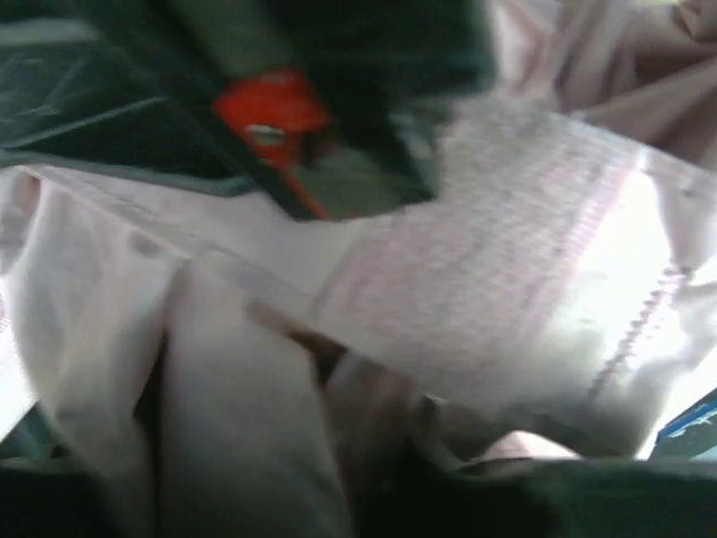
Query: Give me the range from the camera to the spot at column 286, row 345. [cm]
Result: Around 6.4 centimetres.
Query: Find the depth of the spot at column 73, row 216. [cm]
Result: 6.7 centimetres, roughly.
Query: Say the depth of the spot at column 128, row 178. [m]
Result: Approximately 0.059 metres.
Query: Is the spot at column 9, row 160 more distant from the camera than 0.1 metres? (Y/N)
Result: N
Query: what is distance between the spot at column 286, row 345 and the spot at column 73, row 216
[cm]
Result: My estimate is 3.6 centimetres.
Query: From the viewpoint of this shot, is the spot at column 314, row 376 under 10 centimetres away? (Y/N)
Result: Y
